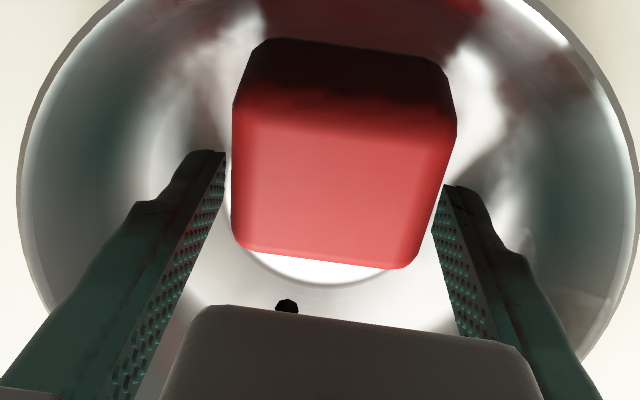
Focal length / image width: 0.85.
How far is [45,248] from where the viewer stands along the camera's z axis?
140 mm

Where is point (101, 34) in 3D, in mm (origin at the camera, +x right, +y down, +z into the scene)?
(-45, -34, 113)

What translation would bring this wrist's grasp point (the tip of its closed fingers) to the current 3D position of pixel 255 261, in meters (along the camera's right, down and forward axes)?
(-0.025, 0.023, 0.012)

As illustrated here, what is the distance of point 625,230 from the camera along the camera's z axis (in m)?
0.128

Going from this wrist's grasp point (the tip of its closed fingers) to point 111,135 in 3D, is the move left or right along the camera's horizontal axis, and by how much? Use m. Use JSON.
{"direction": "left", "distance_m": 0.059}

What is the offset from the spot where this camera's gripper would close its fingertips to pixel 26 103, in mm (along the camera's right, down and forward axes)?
(-103, -30, 17)

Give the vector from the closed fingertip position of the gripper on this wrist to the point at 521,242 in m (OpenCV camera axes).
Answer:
(0.056, 0.015, -0.007)

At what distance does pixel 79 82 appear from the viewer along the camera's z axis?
0.399ft

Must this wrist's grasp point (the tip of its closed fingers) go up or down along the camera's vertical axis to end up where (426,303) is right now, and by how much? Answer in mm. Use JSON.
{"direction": "down", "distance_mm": 36}

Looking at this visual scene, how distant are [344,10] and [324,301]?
9.4cm

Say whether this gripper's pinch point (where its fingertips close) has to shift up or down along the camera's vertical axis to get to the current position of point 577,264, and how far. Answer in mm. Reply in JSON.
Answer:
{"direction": "down", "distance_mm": 20}

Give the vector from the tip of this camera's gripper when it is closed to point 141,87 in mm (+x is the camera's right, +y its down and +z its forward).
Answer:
(-50, -27, -26)

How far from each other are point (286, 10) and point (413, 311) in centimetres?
10.2

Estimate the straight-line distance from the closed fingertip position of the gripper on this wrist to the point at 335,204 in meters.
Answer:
0.043

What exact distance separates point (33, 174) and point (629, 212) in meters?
0.138

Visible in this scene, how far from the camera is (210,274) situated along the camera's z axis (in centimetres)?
17.8

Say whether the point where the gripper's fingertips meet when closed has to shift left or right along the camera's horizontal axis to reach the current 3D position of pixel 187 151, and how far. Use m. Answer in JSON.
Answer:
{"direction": "left", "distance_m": 0.042}

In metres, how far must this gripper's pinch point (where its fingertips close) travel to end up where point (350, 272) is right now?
0.030

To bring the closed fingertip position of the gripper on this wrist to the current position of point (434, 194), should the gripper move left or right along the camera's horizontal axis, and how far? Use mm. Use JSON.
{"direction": "right", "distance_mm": 23}

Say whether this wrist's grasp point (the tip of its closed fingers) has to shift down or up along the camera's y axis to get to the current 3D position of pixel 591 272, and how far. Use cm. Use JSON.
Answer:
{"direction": "down", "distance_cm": 2.1}
